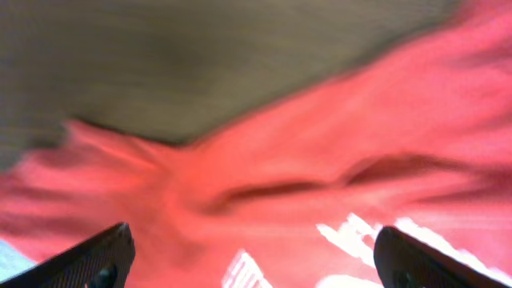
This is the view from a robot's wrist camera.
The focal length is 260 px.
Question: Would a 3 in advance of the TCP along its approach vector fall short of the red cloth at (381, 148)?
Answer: Yes.

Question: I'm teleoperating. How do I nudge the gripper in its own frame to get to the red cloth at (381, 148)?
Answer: Right 4.5 in, then down 1.2 in, then forward 5.5 in.

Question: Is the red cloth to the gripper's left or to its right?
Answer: Right.

